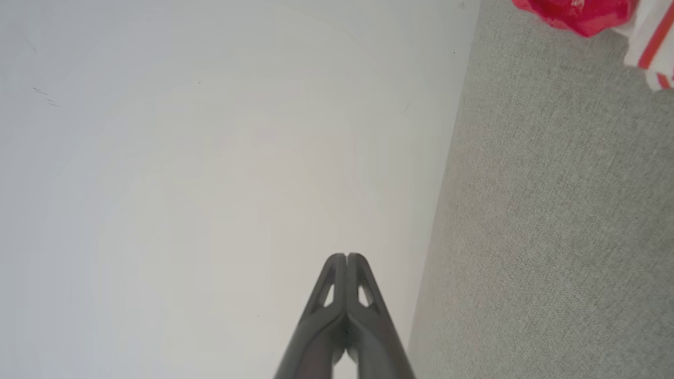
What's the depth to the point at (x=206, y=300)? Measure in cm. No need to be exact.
70 cm
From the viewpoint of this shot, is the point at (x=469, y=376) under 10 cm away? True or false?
False
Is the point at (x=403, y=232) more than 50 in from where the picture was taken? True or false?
False
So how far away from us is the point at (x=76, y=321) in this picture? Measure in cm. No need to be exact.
70 cm
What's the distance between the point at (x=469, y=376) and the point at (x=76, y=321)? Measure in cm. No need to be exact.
81 cm
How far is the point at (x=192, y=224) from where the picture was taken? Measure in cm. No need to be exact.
63 cm
